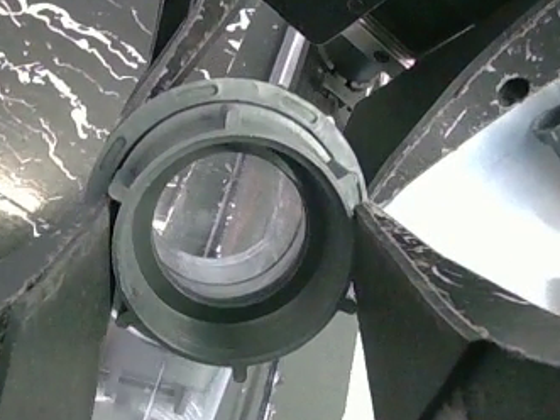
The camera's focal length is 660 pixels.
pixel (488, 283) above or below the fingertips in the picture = Below.
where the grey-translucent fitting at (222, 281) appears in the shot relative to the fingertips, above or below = Below.
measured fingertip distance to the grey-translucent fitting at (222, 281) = 21 mm.
